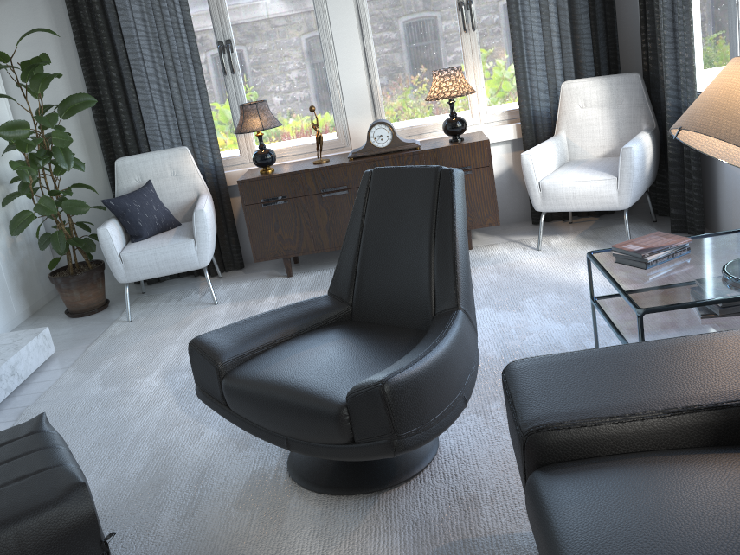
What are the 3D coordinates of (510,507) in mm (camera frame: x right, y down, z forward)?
(366, 601, 2042)

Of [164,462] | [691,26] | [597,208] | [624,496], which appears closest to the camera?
[624,496]

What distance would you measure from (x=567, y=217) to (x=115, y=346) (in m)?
2.65

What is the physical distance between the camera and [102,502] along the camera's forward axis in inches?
93.9

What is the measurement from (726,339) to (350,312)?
1.18 metres

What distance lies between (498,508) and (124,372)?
6.52 ft

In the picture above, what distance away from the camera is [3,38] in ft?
14.7

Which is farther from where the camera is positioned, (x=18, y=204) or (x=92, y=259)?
(x=92, y=259)

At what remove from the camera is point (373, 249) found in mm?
2521

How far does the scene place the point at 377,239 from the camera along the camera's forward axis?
2.51 m

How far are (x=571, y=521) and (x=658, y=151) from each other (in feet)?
10.3

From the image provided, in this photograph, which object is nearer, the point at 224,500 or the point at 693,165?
the point at 224,500

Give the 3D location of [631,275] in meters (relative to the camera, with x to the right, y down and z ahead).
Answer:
(0.80, -0.01, 2.36)

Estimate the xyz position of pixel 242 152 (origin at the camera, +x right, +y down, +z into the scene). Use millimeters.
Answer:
(-779, -766, 4650)

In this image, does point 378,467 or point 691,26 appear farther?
point 691,26

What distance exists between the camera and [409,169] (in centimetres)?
246

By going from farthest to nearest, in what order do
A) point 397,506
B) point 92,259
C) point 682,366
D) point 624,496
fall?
point 92,259 > point 397,506 > point 682,366 > point 624,496

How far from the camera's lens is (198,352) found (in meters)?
2.32

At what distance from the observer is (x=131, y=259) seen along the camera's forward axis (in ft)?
13.2

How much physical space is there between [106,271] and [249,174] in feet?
4.20

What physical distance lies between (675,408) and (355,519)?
0.91 meters

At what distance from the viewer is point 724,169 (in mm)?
3648

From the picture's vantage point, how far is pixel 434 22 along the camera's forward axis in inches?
174
